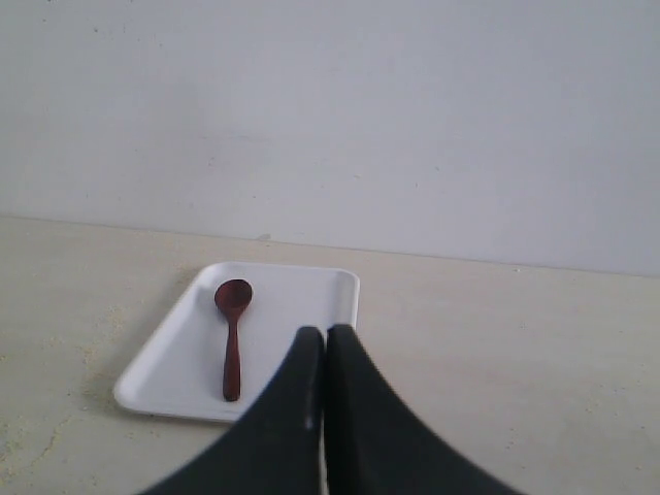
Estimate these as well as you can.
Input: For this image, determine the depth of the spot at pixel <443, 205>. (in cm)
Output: 65.9
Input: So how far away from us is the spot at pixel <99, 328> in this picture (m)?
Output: 0.527
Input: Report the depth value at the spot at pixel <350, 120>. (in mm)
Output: 630
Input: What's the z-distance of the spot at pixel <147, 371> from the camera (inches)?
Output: 18.1
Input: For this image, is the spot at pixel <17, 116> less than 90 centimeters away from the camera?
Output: yes
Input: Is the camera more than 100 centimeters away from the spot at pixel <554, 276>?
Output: no
